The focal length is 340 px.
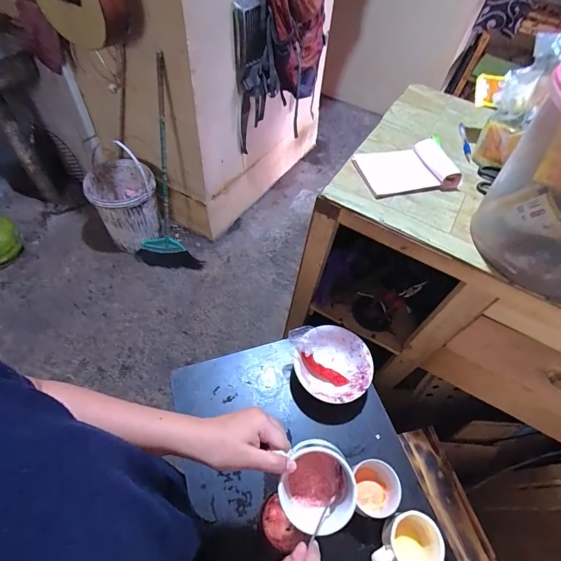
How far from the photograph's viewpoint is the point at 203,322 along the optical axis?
1.51m

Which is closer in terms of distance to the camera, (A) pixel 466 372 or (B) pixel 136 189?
(A) pixel 466 372

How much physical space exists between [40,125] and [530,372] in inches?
80.67

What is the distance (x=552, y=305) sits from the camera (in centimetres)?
49.7

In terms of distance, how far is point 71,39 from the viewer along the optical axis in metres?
1.16

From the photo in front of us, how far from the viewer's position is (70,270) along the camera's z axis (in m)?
1.55

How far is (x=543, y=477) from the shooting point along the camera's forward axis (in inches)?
32.75

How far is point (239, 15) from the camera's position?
1.23 meters

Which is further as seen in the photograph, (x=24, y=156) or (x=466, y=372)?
(x=24, y=156)

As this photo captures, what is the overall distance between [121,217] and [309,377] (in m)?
1.19

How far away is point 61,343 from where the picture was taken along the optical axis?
142.6 centimetres

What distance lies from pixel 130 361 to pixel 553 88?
4.854 feet

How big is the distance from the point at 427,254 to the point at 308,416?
1.243ft

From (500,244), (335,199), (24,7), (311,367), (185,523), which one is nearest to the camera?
(185,523)

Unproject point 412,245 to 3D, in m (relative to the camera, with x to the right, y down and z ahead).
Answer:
(0.218, -0.059, 0.558)

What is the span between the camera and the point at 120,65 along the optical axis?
1.11 meters

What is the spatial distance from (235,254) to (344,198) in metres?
1.16

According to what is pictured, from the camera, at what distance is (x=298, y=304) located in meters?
0.82

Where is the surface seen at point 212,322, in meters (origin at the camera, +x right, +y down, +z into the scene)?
(-0.304, 0.189, 1.515)

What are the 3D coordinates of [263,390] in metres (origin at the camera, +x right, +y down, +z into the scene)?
(-0.034, 0.222, 0.682)

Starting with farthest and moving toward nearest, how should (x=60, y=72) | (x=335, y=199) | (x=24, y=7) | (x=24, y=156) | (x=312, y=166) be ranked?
(x=312, y=166) → (x=24, y=156) → (x=60, y=72) → (x=24, y=7) → (x=335, y=199)

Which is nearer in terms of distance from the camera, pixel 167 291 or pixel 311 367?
pixel 311 367

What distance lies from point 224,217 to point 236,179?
7.93 inches
